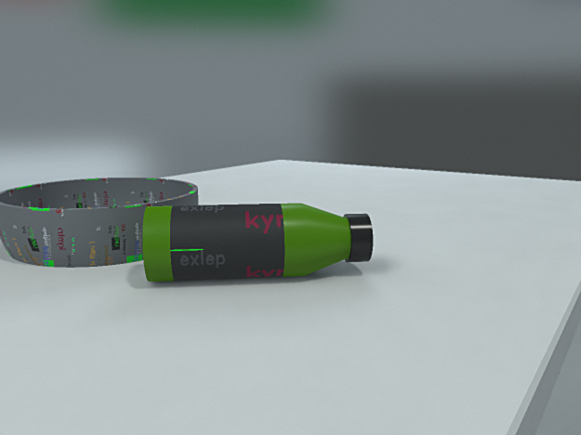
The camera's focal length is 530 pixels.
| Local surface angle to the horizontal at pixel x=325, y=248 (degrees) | 86 |
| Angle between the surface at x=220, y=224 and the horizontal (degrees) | 49 |
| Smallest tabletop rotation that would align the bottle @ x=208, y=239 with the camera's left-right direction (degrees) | 7 |
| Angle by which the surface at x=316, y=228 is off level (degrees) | 59 |
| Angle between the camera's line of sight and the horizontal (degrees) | 12 |
